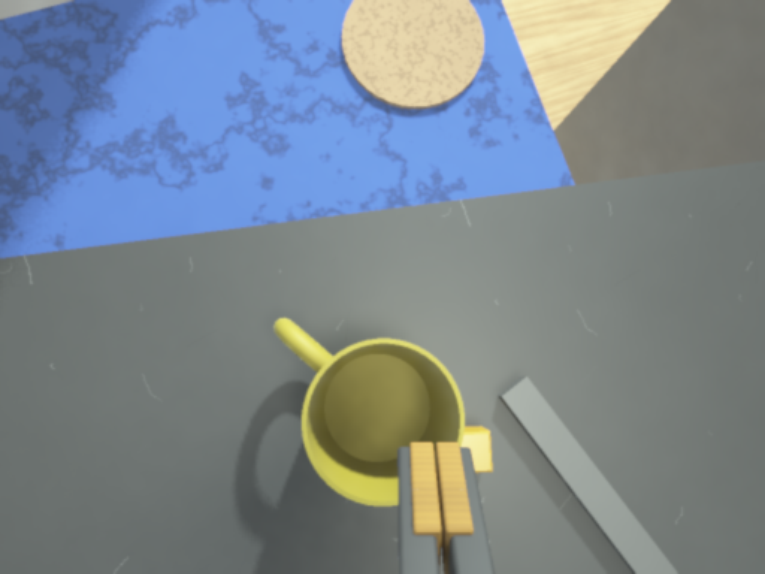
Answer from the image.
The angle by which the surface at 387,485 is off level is 87°.
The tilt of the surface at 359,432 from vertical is 90°.
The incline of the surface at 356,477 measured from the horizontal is 86°.
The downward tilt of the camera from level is 82°.
